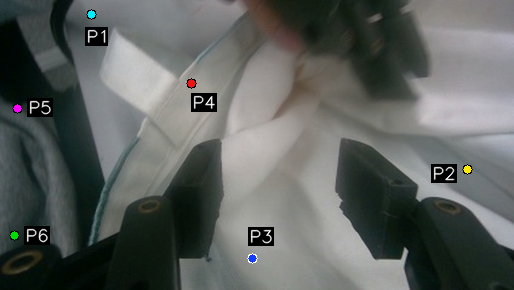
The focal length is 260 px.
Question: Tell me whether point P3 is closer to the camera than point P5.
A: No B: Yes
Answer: B

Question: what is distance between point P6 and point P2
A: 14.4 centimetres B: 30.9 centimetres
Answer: B

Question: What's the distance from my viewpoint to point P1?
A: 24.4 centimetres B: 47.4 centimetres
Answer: A

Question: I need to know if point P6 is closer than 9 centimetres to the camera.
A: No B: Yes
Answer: A

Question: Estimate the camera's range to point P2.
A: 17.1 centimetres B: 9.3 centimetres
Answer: A

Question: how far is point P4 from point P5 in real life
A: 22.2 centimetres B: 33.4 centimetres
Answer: A

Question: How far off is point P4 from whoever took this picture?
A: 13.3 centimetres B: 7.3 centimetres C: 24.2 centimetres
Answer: A

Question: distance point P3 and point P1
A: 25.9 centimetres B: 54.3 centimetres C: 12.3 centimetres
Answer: A

